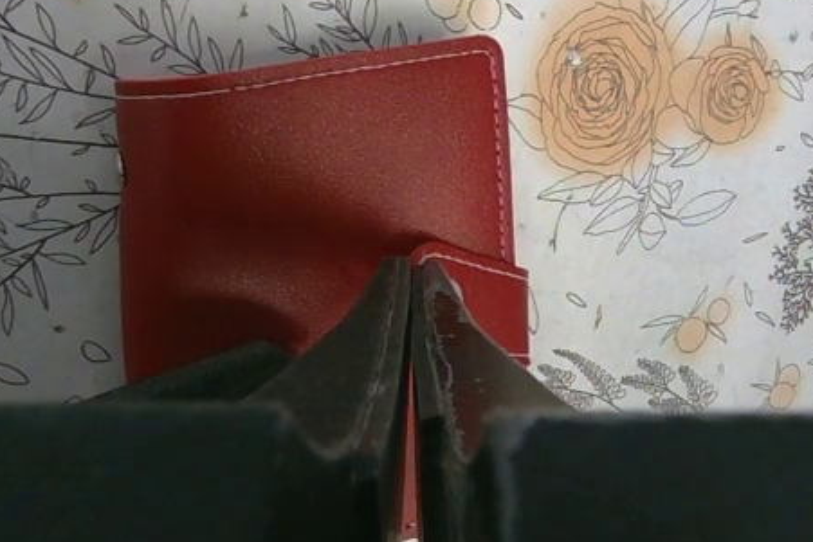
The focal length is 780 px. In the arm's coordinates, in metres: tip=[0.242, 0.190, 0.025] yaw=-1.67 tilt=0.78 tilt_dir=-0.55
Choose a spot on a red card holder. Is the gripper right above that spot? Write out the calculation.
Red card holder: at (319, 164)
Spot straight below the gripper: (369, 248)
Offset right in the picture ≈ -0.014 m
Offset up in the picture ≈ 0.022 m
Picture right, in the arm's axes = (cos(yaw), sin(yaw)) = (cos(-1.67), sin(-1.67)) = (-0.099, -0.995)
Picture up, in the arm's axes = (-sin(yaw), cos(yaw)) = (0.995, -0.099)
Move = offset right × picture right + offset up × picture up = -0.014 × (-0.099, -0.995) + 0.022 × (0.995, -0.099) = (0.023, 0.012) m
New position = tip + move = (0.242, 0.190) + (0.023, 0.012) = (0.265, 0.202) m
Distance to move = √(0.023² + 0.012²) = 0.026 m
Lined up (within 0.02 m)? 0.026 ≥ 0.02, so no
